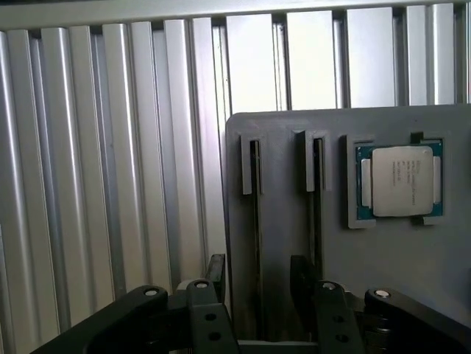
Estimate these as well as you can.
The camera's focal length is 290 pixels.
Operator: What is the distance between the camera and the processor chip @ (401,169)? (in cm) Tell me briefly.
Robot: The distance between the lens and the processor chip @ (401,169) is 17.3 cm.
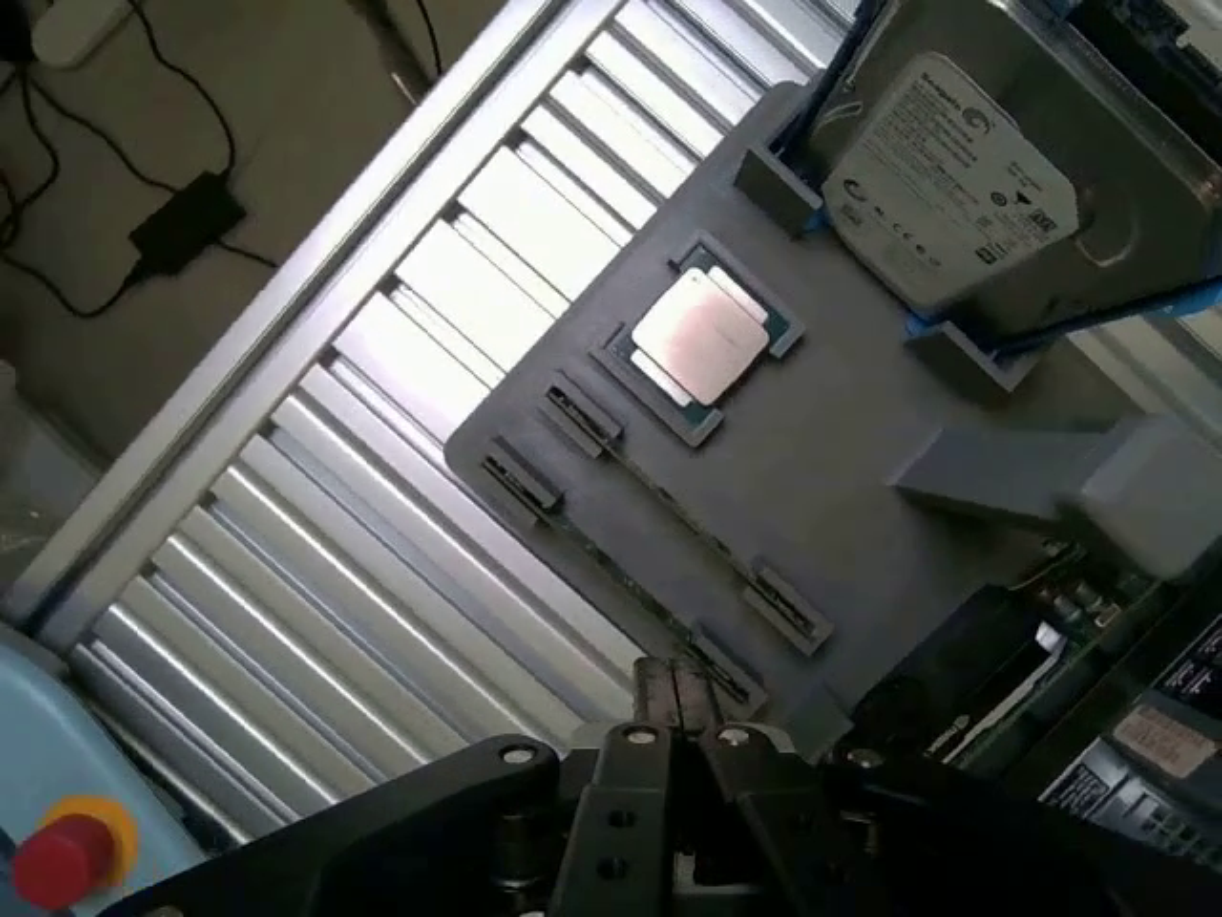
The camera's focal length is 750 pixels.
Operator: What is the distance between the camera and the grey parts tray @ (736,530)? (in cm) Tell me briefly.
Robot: The distance between the lens and the grey parts tray @ (736,530) is 30.2 cm.
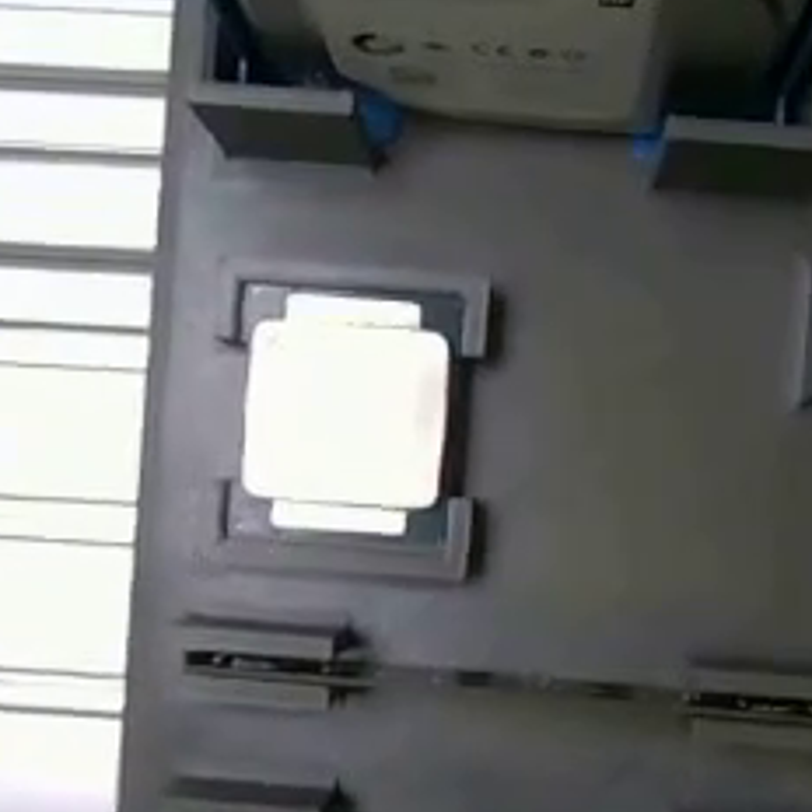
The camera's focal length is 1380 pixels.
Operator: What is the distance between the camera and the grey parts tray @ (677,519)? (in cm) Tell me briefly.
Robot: The distance between the lens and the grey parts tray @ (677,519) is 30.1 cm.
